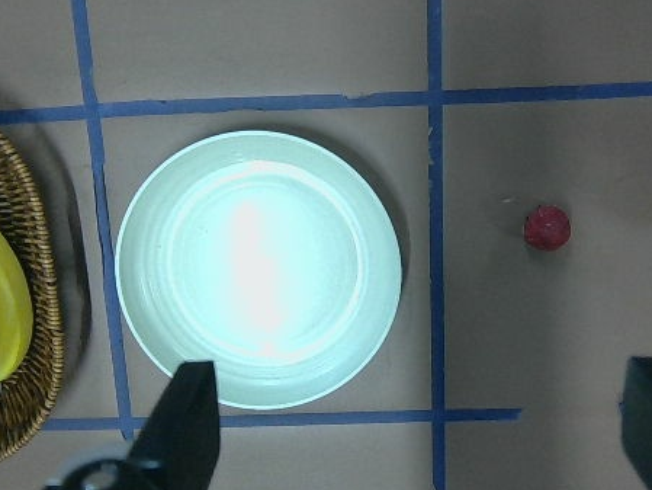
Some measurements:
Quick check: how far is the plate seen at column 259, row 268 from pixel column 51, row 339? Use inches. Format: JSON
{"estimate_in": 5.9}

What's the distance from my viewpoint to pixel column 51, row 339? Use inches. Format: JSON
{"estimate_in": 19.1}

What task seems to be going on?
Picking and placing objects

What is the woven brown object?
It is a wicker basket.

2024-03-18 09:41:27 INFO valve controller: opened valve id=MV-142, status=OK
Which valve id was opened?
The valve opened was MV-142.

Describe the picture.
A pale round plate sits on a surface marked with a grid of blue tape, with a small red object to its right and a woven basket holding something yellow to its left.

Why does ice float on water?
Ice floats because it is less dense than liquid water.

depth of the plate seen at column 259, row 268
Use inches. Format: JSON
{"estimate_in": 19.3}

